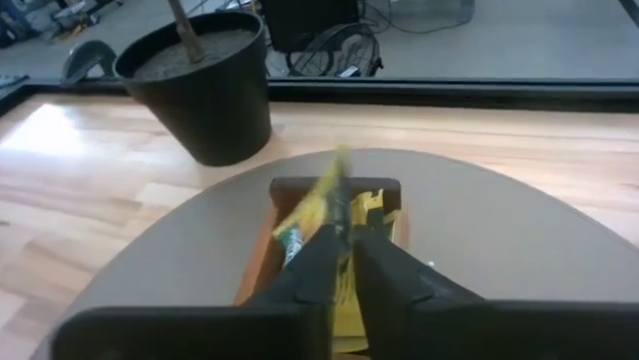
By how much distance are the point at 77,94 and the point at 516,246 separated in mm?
555

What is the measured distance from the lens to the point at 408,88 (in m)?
0.312

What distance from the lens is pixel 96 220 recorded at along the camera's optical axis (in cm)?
27.7

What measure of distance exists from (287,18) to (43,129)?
182.2 centimetres

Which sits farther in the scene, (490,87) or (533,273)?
(490,87)

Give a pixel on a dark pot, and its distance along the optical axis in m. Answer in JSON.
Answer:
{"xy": [202, 84], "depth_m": 0.224}

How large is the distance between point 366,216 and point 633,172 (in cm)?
21.0

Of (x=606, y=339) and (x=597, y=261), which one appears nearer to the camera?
(x=606, y=339)

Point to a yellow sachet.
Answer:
(339, 186)

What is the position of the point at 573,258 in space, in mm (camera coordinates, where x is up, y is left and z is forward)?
(-46, -149, 192)

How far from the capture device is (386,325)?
0.074 meters

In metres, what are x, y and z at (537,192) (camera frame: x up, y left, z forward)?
(-0.008, -0.151, 0.228)

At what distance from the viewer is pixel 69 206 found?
0.295m

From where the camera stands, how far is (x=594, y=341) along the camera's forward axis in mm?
36

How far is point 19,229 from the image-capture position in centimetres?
28.4

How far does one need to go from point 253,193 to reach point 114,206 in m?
0.128

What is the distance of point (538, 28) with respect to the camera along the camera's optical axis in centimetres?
203.5

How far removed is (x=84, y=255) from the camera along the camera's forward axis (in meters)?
0.252

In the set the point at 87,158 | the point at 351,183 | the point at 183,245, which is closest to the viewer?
the point at 351,183
